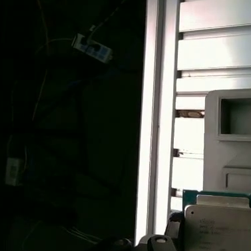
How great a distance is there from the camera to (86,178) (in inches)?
48.92

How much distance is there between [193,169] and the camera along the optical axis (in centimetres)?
25.1

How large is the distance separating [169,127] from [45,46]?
1.32m

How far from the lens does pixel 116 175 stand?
3.824 feet

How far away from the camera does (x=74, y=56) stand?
4.338 feet

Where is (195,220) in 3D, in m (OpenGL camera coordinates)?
(0.039, -0.054, -0.146)

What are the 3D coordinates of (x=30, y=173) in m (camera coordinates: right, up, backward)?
(-0.498, -0.254, -1.417)

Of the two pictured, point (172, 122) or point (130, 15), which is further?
point (130, 15)

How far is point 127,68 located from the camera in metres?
1.17

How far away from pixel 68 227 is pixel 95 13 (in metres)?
1.04

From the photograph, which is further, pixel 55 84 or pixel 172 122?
pixel 55 84

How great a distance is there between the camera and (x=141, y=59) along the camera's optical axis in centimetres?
114.4

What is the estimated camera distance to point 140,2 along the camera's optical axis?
116.0 centimetres

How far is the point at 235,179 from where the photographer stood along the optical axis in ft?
0.72

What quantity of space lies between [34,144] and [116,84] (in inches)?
22.58

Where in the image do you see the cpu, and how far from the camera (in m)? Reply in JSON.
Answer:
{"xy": [224, 240], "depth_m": 0.138}

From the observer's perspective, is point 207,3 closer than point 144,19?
Yes

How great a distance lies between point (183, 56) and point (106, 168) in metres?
0.98
